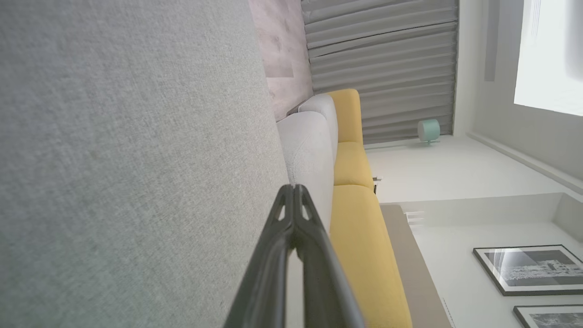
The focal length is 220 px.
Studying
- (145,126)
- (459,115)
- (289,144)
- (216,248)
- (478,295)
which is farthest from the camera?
(459,115)

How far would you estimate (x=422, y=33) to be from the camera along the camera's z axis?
2.925 m

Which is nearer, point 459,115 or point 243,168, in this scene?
point 243,168

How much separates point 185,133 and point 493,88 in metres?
3.809

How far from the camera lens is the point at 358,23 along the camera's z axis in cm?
303.3

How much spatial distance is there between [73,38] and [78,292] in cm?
11.8

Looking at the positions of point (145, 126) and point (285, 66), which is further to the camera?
point (285, 66)

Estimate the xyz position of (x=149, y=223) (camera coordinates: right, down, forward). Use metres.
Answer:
(-0.084, 0.030, 0.129)

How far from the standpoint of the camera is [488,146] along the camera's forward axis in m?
2.736

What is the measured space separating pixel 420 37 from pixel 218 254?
12.551ft

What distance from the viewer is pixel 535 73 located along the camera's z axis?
7.107 feet

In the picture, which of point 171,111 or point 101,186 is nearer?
point 101,186

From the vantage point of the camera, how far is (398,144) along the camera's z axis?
3.394m

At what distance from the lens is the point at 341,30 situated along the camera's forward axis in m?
3.108

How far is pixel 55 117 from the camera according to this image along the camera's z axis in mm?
91

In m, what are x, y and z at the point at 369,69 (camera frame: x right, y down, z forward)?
(1.137, -1.523, 3.234)

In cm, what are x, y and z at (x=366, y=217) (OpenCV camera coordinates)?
(44.1, 26.2, 131.0)

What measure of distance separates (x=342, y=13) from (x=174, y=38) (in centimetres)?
364.8

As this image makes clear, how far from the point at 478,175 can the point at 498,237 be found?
673mm

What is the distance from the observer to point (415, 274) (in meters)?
1.243

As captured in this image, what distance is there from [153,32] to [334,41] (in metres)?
3.607

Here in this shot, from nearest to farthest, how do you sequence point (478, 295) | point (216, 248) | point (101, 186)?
point (101, 186) < point (216, 248) < point (478, 295)

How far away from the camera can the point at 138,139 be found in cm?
12.7
